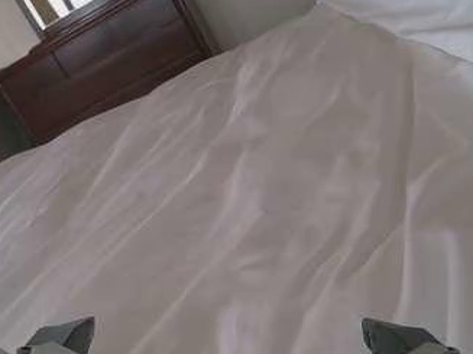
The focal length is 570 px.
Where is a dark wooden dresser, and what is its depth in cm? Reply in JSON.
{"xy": [143, 36], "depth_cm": 297.3}
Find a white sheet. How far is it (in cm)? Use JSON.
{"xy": [340, 172], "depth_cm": 55.1}
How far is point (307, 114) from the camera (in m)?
0.727
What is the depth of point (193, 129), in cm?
95.1
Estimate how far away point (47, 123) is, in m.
3.196
